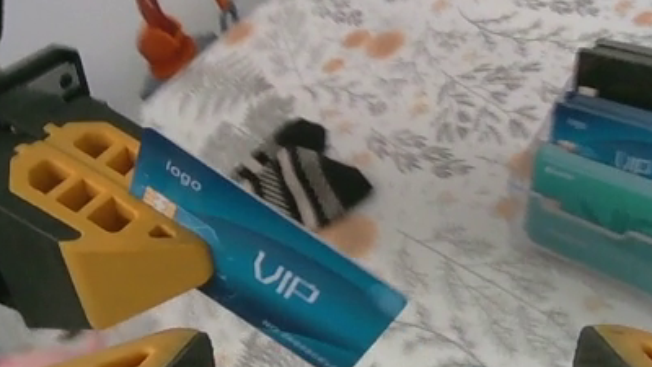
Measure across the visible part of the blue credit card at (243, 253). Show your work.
Physical span: about 8.4 cm
Endpoints: (134, 180), (375, 342)
Apparent span = sqrt((375 - 134)^2 + (342 - 180)^2) = 290 px
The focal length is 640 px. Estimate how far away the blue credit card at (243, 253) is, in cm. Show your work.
Distance from the camera = focal length * physical span / apparent span = 640 * 8.4 / 290 = 18.5 cm
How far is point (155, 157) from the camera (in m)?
0.180
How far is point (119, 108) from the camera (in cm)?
79.2
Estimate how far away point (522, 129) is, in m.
0.480
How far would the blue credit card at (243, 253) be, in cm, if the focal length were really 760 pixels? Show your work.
Distance from the camera = focal length * physical span / apparent span = 760 * 8.4 / 290 = 22.0 cm
